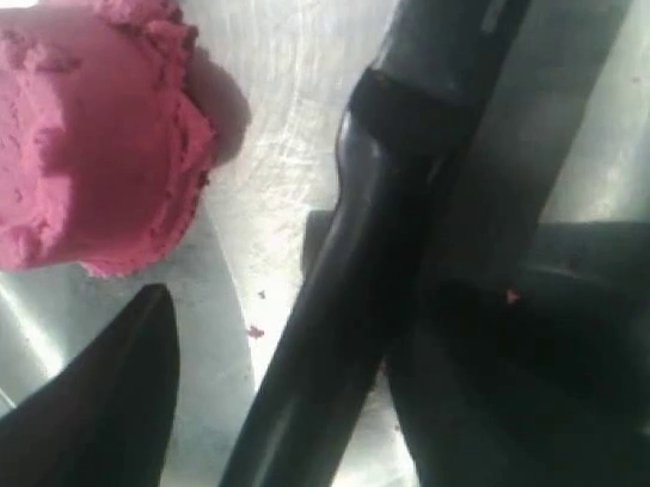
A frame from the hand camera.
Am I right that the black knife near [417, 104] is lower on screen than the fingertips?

No.

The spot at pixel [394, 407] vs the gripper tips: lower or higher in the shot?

Lower.

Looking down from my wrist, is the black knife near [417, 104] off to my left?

No.

